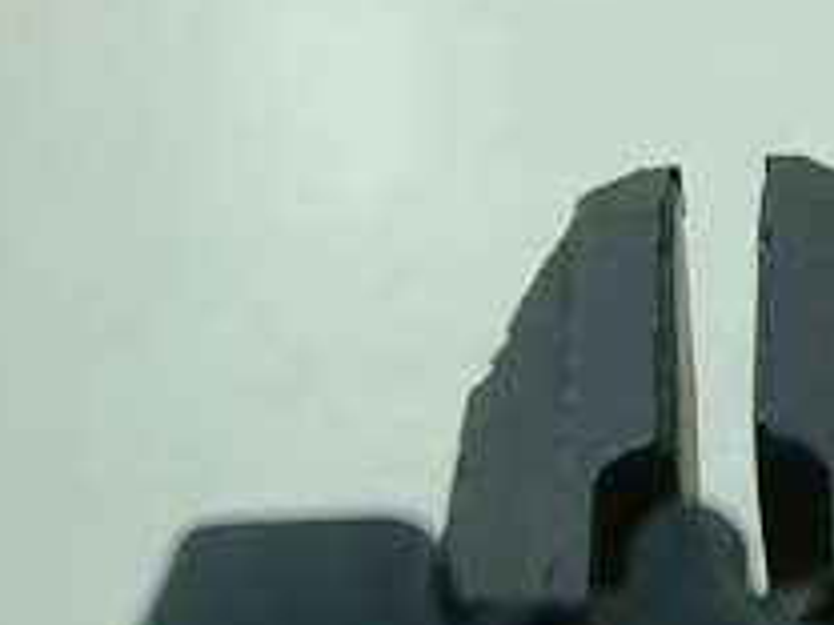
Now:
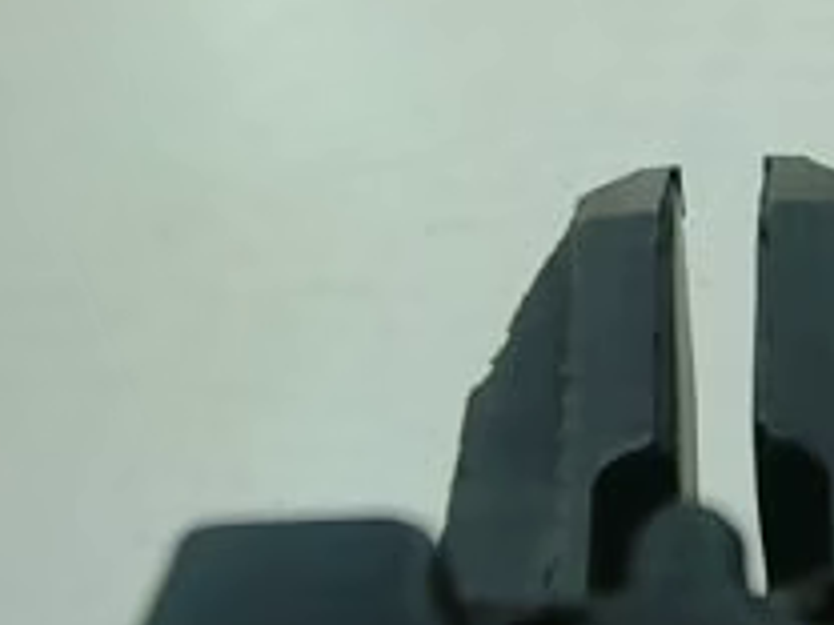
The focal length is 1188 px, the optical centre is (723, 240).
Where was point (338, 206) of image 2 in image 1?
[412, 393]
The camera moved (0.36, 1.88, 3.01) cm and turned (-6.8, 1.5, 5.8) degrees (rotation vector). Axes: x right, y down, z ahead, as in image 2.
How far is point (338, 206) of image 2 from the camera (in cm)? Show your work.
Same point in image 1: (412, 393)
Lens distortion: small
Corrected for the turn = (412, 393) rotated by (6.8, -1.5, -5.8) degrees = (392, 284)
Parallax in y = 284 - 206 = 78 px
Pixels from centre = 284 - 240 = 44 px
Depth = (focal length * move down - pixels from centre * move ahead) / parallax = (1188 * 1.88 - 44 * 3.01) / 78 = (2233.44 - 132.44) / 78 = 2101 / 78 = 26.9 cm
